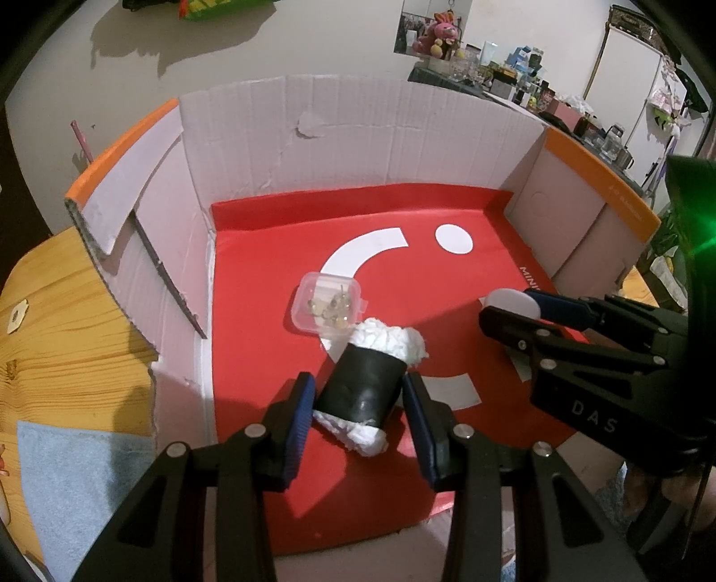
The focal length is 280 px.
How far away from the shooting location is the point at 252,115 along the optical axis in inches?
4.83

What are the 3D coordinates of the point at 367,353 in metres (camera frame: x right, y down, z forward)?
(0.004, 0.020, 0.121)

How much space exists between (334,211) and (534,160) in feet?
0.611

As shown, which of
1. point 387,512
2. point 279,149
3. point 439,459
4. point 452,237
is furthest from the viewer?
point 452,237

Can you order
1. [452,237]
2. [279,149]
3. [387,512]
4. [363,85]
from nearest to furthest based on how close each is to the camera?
[387,512]
[363,85]
[279,149]
[452,237]

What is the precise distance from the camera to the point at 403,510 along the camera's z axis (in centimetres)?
9.9

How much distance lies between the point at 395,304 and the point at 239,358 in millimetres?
96

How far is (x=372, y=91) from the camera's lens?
0.129 m

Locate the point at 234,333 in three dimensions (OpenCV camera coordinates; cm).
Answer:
(-6.9, 1.3, 14.2)

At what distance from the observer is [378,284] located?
171 mm

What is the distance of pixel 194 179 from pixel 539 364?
207 mm

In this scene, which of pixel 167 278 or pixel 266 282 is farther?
pixel 266 282

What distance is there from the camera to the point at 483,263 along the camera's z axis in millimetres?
193

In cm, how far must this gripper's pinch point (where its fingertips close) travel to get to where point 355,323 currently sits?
3.0

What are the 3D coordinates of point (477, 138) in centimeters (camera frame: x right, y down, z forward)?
(9.2, -13.2, 16.5)

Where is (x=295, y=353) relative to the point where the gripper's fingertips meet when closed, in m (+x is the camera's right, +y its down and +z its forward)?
(-0.033, -0.012, 0.010)

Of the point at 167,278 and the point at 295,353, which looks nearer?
the point at 167,278

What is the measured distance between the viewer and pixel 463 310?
16.7 centimetres

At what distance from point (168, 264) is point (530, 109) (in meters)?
1.266

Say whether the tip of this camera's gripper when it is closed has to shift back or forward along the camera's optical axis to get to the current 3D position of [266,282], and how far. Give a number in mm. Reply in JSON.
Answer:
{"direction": "forward", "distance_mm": 32}

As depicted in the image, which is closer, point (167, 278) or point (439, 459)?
point (439, 459)

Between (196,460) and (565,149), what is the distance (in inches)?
11.45

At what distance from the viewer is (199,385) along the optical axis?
12.0 centimetres

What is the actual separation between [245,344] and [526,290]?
17.8cm

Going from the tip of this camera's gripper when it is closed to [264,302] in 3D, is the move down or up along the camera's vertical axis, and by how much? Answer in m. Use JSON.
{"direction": "up", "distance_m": 0.039}

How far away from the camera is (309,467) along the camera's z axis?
0.108 metres

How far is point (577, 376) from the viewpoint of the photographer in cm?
7.3
